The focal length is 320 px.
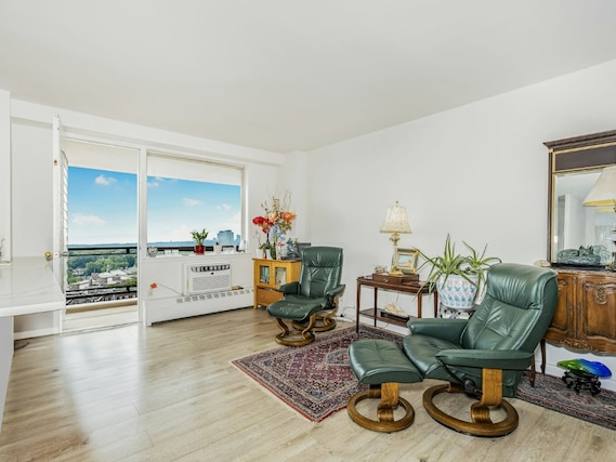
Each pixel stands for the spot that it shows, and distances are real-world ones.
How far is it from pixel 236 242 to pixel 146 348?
2433 mm

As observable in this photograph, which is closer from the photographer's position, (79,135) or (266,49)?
(266,49)

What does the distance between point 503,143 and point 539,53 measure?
34.5 inches

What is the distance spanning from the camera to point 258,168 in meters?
5.65

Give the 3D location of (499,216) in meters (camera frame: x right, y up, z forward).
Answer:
(1.90, 0.14, 3.13)

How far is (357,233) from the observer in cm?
457

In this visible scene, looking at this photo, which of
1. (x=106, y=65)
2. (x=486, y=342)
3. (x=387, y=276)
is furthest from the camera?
(x=387, y=276)

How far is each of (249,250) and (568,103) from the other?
14.9ft

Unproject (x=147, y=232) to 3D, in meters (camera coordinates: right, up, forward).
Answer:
(-2.28, -0.02, 4.60)

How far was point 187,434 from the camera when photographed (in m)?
1.98

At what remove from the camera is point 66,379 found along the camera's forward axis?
106 inches

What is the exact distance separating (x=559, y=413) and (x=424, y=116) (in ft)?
10.1

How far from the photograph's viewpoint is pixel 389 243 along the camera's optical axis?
4.13 meters

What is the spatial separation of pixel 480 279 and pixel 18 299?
3.38m

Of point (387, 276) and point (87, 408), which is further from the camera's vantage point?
point (387, 276)

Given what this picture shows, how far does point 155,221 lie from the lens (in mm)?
4830

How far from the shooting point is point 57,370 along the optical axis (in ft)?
9.37

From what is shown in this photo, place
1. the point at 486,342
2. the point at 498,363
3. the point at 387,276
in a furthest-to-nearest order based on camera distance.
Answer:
the point at 387,276
the point at 486,342
the point at 498,363

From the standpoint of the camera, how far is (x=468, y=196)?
11.1ft

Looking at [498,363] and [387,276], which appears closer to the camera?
[498,363]

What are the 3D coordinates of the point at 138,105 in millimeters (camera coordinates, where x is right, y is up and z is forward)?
(-1844, 1364, 3500)

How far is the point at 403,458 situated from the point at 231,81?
10.3ft

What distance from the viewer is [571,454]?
5.82 feet
